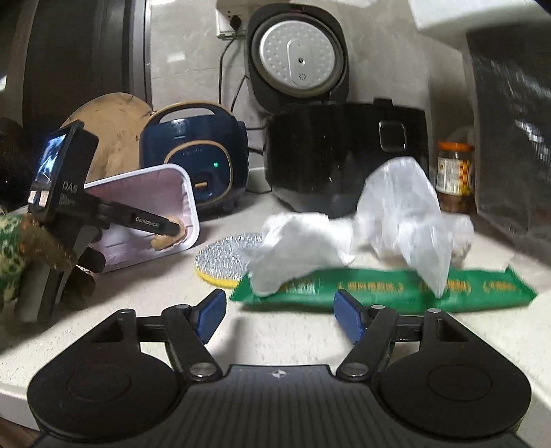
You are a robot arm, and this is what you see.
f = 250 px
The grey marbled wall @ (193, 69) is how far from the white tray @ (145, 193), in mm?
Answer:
445 millimeters
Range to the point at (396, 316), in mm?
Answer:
85 millimeters
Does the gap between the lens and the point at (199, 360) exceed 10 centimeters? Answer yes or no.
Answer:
no
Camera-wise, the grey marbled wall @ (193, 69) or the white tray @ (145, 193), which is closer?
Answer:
the white tray
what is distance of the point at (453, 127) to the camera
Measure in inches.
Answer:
16.0 inches
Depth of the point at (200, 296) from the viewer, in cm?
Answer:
22.0 centimeters
